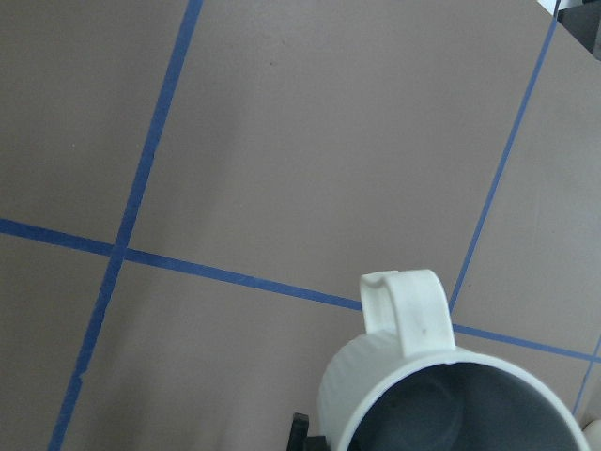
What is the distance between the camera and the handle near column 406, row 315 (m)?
0.182 m
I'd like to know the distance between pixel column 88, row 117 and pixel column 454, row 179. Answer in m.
0.380 m
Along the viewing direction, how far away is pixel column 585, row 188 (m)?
0.636 m
